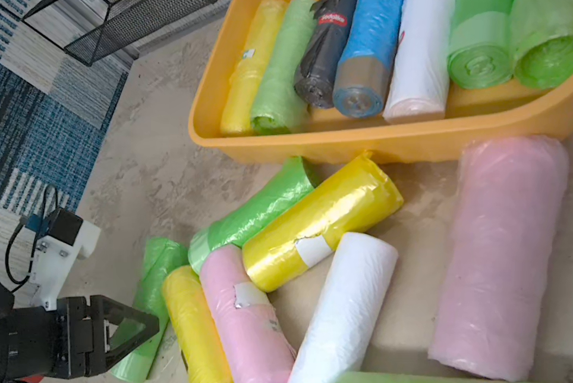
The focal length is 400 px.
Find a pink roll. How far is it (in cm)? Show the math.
Location: (512, 171)
Opposite edges: (479, 375), (519, 137)
Size in the image = sqrt((519 - 479)^2 + (375 - 137)^2) = 241 px
True size: about 13.0 cm
Depth = focal length * true size / size in the image = 400 * 13.0 / 241 = 21.6 cm
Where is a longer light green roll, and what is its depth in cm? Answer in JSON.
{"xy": [477, 44], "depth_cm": 27.6}
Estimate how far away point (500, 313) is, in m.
0.219
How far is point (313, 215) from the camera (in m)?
0.319
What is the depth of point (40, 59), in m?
0.735
